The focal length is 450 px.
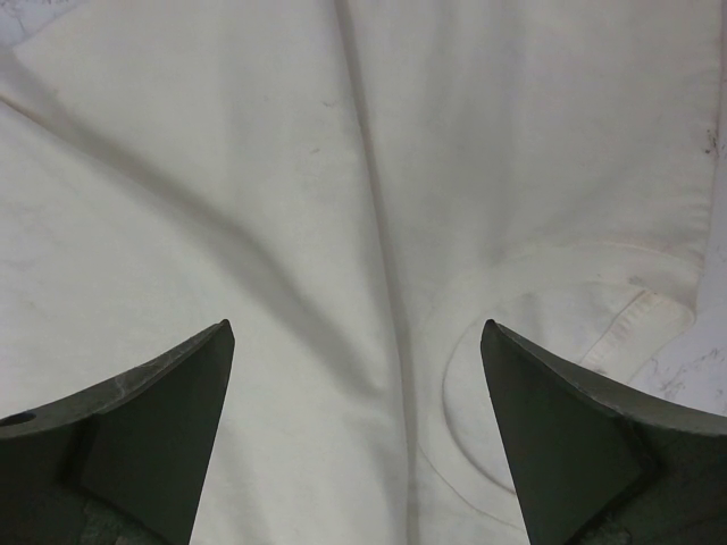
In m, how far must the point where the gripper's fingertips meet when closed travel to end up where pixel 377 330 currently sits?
0.11

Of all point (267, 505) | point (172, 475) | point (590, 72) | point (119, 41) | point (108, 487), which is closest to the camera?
point (108, 487)

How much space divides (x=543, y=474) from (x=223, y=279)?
210 mm

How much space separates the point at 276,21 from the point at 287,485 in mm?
279

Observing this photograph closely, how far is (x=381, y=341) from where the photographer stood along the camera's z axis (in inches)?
10.27

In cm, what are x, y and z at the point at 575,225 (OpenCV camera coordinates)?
(11.3, -2.6, 23.3)

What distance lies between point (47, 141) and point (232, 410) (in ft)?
0.65

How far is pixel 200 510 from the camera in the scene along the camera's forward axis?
30.5 centimetres

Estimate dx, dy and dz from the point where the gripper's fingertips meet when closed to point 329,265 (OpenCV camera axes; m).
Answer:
(-0.016, -0.026, 0.106)

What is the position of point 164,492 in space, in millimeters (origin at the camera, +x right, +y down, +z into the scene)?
(-44, 49, 99)

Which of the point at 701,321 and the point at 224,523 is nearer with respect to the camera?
the point at 701,321

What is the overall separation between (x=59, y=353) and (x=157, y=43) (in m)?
0.21

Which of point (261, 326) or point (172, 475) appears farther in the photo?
point (261, 326)

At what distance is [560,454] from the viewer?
0.302 feet

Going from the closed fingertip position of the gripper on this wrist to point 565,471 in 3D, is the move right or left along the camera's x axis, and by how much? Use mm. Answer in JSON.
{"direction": "right", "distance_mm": 44}

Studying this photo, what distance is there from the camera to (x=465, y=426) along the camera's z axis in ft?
0.87

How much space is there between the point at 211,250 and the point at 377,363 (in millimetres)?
119

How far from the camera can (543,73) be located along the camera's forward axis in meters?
0.22

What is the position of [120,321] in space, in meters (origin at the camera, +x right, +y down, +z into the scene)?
(-0.153, 0.031, 0.280)

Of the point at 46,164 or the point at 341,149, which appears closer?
the point at 341,149

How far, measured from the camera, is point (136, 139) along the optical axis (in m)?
0.25

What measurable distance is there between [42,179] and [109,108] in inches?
2.51

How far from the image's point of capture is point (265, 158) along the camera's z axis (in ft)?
0.81

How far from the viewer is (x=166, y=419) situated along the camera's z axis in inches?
3.95

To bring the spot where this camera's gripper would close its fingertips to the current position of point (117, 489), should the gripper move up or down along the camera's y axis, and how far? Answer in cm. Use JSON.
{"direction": "down", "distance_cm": 1.9}

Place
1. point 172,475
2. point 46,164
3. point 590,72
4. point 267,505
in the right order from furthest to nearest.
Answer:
point 267,505 > point 46,164 > point 590,72 > point 172,475

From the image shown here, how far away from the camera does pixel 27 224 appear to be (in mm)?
273
